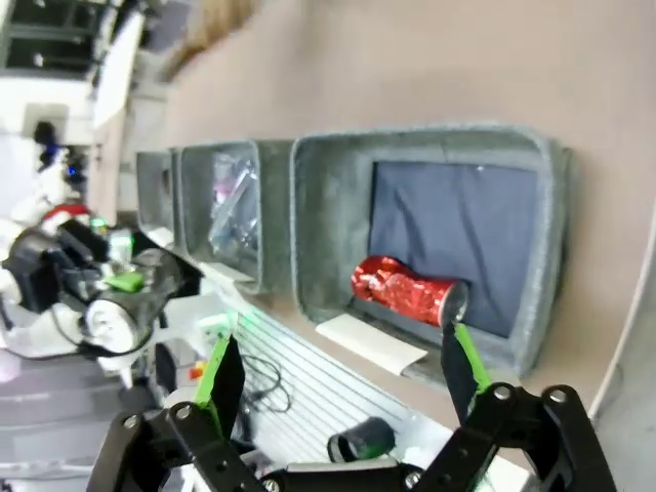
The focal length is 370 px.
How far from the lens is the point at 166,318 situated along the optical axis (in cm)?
96.3

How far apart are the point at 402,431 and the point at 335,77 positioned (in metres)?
0.605

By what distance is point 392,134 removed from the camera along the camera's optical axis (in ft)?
1.077

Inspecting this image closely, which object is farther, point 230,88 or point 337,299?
point 230,88

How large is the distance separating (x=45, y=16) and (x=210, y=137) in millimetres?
4730

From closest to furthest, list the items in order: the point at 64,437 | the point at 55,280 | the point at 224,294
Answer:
the point at 55,280 → the point at 224,294 → the point at 64,437

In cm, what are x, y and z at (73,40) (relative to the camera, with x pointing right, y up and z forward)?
(-326.2, 271.8, 344.3)

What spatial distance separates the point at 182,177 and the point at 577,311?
671 millimetres

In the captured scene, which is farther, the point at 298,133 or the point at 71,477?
the point at 71,477

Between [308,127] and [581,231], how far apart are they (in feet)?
1.369

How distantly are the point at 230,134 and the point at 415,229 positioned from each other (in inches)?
19.52

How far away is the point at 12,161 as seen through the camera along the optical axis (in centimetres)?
352.6

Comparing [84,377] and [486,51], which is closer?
[486,51]

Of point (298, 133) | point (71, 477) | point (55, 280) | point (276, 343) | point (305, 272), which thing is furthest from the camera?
point (71, 477)

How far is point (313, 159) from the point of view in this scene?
1.417 ft

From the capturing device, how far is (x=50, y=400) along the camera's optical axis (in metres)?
3.014

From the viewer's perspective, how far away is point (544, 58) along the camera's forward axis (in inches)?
11.67

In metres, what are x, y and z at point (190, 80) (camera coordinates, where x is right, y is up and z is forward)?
(-0.381, 0.476, 0.914)

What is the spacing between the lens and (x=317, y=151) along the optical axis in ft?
1.396

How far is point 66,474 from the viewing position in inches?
89.77

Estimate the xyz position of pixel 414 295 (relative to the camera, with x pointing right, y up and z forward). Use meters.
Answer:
(0.088, -0.043, 0.374)

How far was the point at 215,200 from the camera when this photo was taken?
0.737 metres

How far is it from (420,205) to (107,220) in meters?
1.971
